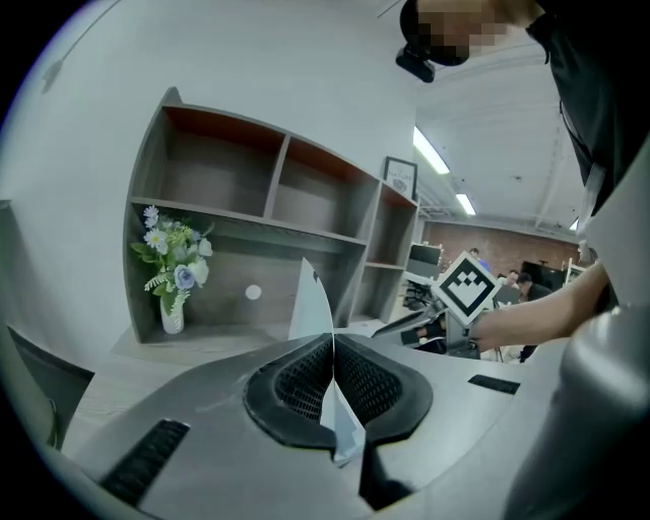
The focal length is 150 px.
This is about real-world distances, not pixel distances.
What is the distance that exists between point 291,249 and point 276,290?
151 millimetres

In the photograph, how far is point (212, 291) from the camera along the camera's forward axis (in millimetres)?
392

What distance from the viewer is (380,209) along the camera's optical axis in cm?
65.4

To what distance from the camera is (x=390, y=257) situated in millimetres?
694

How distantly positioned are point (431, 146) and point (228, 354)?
253.2 cm

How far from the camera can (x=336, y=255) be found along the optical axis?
0.585 meters

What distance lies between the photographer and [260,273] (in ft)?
1.509

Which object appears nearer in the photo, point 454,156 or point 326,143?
point 326,143

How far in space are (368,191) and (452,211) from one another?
5133mm

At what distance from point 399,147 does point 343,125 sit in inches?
14.07

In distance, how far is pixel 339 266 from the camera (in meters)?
0.593

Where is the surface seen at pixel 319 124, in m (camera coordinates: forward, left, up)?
(0.436, 0.033, 0.475)

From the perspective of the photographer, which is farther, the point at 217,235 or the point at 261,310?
the point at 261,310

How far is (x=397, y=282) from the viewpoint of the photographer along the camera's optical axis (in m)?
0.650

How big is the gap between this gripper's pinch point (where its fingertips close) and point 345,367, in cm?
2.8

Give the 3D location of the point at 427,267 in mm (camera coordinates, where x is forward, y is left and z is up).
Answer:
(2404, -1706, -142)

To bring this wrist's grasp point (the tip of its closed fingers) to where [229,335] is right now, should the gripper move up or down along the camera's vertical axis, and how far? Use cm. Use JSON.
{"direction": "down", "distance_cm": 17.4}

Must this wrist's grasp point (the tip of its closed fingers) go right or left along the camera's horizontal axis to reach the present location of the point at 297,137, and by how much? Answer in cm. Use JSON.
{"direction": "left", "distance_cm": 8.3}

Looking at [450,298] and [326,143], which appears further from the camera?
[326,143]

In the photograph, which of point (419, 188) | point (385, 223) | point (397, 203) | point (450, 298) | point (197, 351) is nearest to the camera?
point (450, 298)

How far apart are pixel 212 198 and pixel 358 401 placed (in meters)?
0.496

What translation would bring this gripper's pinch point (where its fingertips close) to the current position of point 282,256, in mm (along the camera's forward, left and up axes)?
(374, 156, 63)

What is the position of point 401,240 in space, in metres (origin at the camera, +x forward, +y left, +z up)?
(0.652, -0.328, 0.087)

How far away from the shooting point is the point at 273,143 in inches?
13.14

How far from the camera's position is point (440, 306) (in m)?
0.171

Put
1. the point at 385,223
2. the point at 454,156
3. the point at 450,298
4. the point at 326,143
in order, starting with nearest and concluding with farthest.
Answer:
the point at 450,298 → the point at 326,143 → the point at 385,223 → the point at 454,156

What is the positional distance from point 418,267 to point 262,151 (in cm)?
284.5
